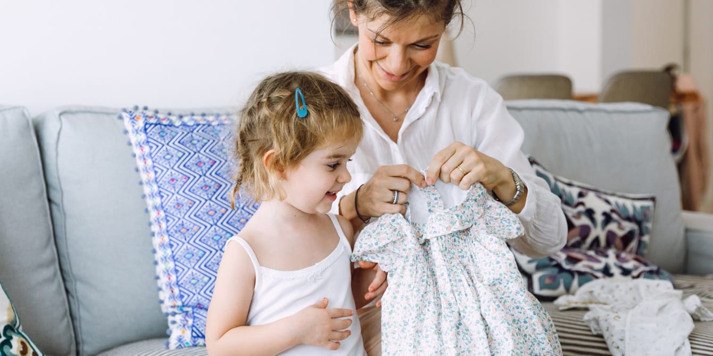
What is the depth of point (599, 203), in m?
1.883
